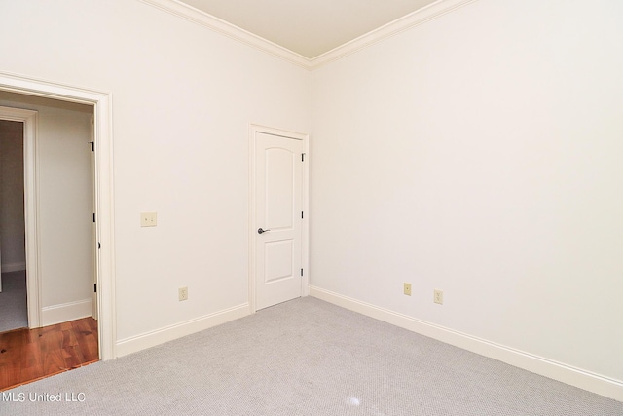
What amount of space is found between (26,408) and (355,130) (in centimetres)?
348

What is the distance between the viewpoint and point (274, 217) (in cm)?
369

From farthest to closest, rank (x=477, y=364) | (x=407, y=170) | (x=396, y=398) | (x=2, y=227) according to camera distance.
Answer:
1. (x=2, y=227)
2. (x=407, y=170)
3. (x=477, y=364)
4. (x=396, y=398)

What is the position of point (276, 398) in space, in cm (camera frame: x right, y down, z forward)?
(-22, 124, 202)

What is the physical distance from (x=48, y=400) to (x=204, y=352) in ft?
3.29

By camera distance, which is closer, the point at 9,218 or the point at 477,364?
the point at 477,364

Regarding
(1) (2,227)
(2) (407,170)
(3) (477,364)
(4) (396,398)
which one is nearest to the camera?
(4) (396,398)

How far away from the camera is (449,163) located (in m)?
2.78

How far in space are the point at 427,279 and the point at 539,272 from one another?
2.92 ft

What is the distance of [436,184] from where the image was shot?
2.87 metres

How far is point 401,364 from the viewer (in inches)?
96.0

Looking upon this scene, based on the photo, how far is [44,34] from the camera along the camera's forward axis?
215 cm

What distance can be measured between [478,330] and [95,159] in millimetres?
3408

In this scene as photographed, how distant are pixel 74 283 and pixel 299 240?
2520mm

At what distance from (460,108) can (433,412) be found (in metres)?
2.32

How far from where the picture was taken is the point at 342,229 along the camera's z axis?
3711mm

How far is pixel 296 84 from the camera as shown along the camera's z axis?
12.7 ft

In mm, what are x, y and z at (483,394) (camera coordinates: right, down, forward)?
(1142, 1235, 2072)

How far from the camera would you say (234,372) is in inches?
91.0

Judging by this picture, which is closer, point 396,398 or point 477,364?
point 396,398

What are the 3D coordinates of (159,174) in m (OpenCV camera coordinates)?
(-1.33, -0.29, 2.72)

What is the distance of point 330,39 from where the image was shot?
134 inches

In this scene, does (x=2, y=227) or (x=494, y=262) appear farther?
(x=2, y=227)
